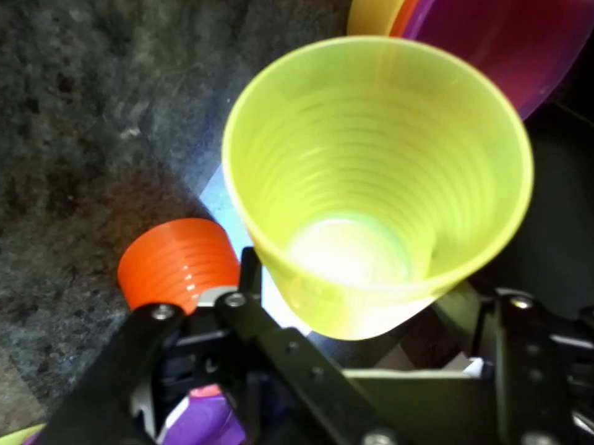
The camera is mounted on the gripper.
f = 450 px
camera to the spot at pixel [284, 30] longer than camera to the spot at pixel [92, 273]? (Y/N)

N

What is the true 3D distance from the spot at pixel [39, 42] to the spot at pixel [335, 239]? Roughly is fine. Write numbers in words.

One hundred forty-six millimetres

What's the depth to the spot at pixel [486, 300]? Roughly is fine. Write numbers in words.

One hundred thirty-two millimetres

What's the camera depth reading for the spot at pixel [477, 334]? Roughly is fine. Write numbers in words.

One hundred thirty-four millimetres

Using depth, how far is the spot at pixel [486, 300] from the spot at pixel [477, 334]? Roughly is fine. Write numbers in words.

Ten millimetres

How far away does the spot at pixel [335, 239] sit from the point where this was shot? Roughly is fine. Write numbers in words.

Two hundred millimetres

